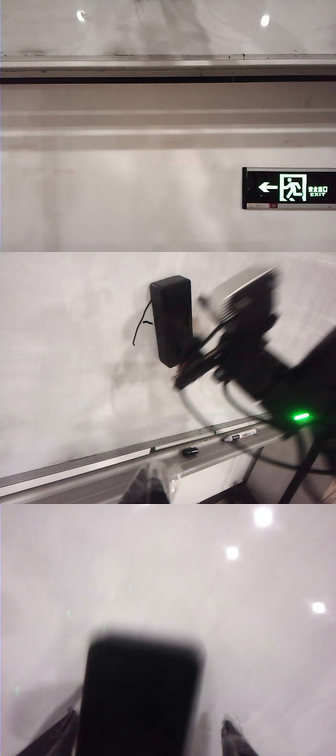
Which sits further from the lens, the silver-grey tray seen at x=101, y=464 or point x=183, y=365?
the silver-grey tray seen at x=101, y=464

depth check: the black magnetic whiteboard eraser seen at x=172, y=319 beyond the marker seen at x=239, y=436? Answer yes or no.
no

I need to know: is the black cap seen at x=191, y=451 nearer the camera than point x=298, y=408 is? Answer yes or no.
no

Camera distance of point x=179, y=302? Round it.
13 in

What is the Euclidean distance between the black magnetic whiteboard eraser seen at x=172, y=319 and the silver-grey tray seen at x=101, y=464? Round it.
11 in

